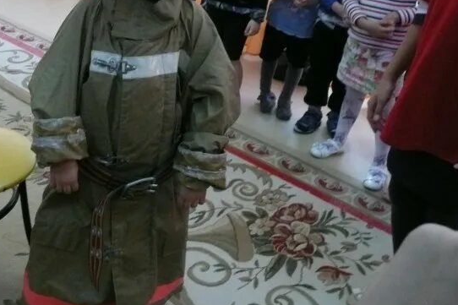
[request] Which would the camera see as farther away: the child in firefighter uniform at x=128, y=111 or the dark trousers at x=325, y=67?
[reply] When the child in firefighter uniform at x=128, y=111 and the dark trousers at x=325, y=67 are compared by camera distance, the farther is the dark trousers.
